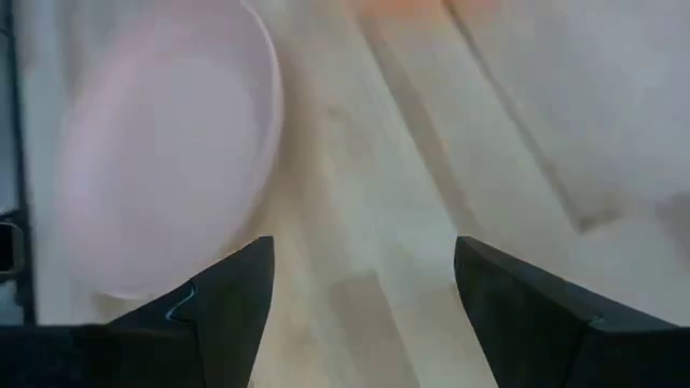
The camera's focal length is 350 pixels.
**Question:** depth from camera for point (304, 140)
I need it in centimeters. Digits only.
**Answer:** 20.1

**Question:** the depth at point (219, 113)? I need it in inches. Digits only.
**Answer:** 9.1

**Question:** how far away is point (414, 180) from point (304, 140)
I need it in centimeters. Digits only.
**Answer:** 6.8

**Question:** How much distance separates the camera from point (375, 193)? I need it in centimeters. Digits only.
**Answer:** 17.8

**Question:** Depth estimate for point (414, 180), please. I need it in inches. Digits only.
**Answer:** 6.7

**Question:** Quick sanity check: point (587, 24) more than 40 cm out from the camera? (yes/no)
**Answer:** No.

